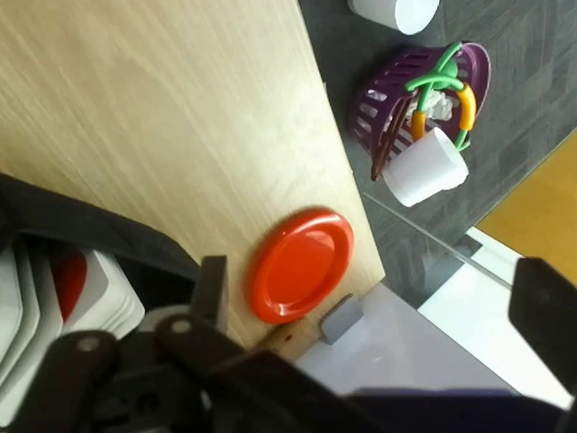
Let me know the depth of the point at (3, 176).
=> roughly 12.1 in
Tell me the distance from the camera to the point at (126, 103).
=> roughly 13.3 in
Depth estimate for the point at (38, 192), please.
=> roughly 12.5 in
